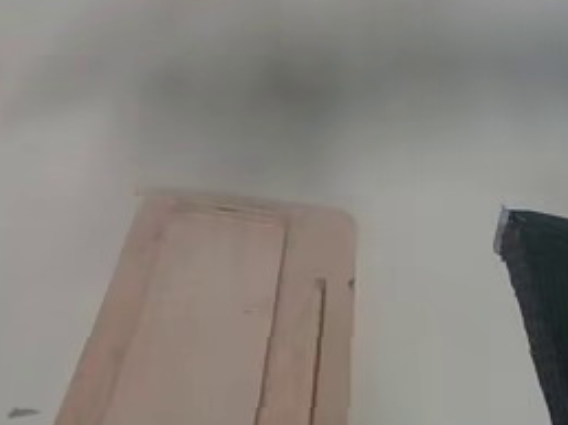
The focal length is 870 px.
From where the camera sits, does point [108, 120] lie nearer than point [113, 322]? Answer yes or no.
no
From where the camera sits, does point [375, 417] lie nearer than point [245, 93]? Answer yes or no.
yes
From where the camera sits, does point [179, 73] lie nearer than point [302, 170]? Answer yes or no.
no
Distance, point [108, 120] to point [375, 417]? [millimetres] Leave out the unit.
138
What's the distance from my viewpoint to point [560, 34]? [millimetres] Leave out the unit.
372
Could you tell me how far apart point [302, 170] and point [179, 73] really are? [millimetres] Leave out the unit.
72
